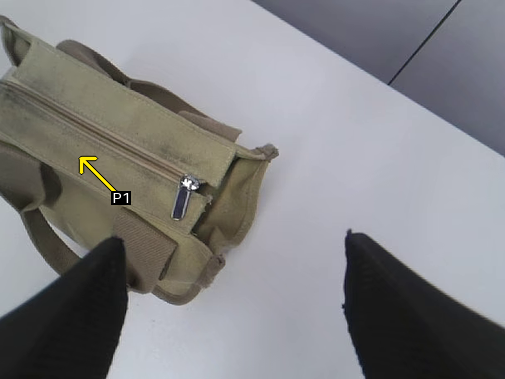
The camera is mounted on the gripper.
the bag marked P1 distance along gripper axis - 20.0 cm
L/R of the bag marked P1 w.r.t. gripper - left
